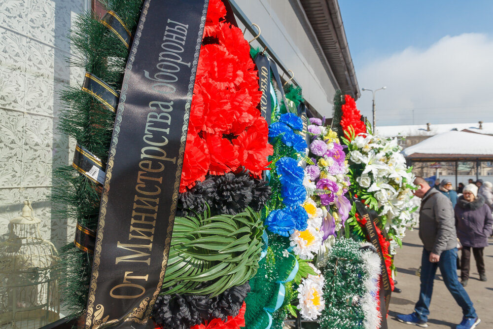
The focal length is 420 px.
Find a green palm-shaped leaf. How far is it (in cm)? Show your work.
Pixel: (213, 253)
Edge pixels: (163, 282), (262, 225)
Apparent span = sqrt((262 - 163)^2 + (282 - 225)^2) = 114 px
Actual span: about 27.0 cm
Depth = focal length * actual span / apparent span = 420 * 27.0 / 114 = 99.5 cm
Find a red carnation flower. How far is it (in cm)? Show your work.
Pixel: (194, 162)
Edge pixels: (184, 191), (199, 137)
Apparent span = sqrt((199 - 184)^2 + (191 - 137)^2) = 56 px
Actual span: about 12.9 cm
Depth = focal length * actual span / apparent span = 420 * 12.9 / 56 = 96.8 cm
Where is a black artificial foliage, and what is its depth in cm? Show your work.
Pixel: (225, 195)
Edge pixels: (179, 201), (269, 189)
Apparent span = sqrt((269 - 179)^2 + (201 - 189)^2) = 91 px
Actual span: about 22.3 cm
Depth = focal length * actual span / apparent span = 420 * 22.3 / 91 = 102.9 cm
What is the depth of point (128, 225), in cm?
86.1
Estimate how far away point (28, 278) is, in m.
1.308
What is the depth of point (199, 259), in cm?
98.5
